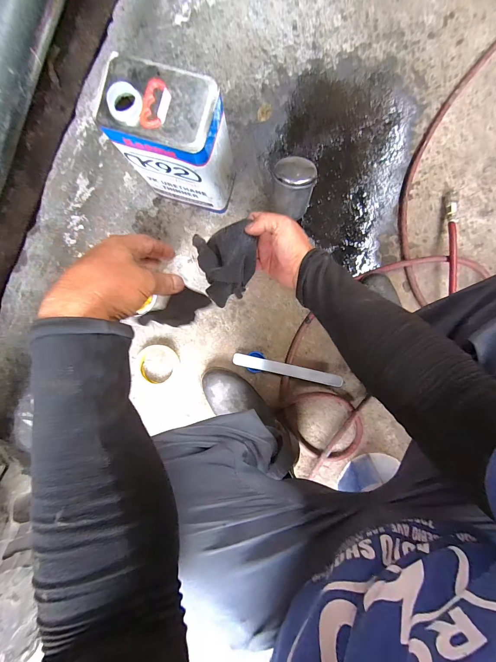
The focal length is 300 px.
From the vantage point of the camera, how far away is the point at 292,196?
533mm

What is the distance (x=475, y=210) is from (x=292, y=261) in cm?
48.0

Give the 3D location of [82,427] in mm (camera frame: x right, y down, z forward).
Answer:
(-112, 65, 200)

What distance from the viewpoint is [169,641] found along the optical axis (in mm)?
191

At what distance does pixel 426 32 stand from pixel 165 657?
3.147ft

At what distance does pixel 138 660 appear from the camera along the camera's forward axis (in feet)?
0.567

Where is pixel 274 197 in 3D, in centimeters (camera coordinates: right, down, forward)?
(4.9, -25.0, 55.7)

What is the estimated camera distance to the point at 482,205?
0.593m

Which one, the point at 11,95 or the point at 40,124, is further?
the point at 40,124

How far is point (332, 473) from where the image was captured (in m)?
0.662

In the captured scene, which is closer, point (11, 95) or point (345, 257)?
point (11, 95)

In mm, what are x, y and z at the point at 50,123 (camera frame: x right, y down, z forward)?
(-495, -520, 744)

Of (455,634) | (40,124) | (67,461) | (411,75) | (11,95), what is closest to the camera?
(455,634)

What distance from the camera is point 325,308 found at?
354 mm

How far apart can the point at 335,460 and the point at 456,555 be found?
46.2 centimetres

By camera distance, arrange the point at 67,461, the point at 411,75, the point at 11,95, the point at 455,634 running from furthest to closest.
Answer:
1. the point at 411,75
2. the point at 11,95
3. the point at 67,461
4. the point at 455,634

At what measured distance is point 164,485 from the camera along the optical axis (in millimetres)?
238

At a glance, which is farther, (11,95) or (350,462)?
(350,462)

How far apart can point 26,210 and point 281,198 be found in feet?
2.256

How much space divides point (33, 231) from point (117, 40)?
1.472 feet

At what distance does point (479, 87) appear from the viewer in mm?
572

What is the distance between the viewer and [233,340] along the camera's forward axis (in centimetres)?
66.6

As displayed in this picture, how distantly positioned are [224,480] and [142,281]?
0.213m
